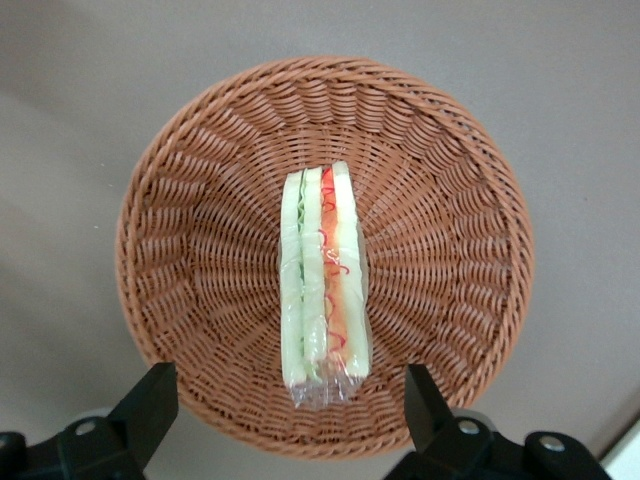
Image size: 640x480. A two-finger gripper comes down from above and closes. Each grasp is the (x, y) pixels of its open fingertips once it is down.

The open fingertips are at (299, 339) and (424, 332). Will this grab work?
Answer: No

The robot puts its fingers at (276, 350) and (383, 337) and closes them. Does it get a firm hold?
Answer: Yes

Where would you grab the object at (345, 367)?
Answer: [[265, 332], [389, 310]]

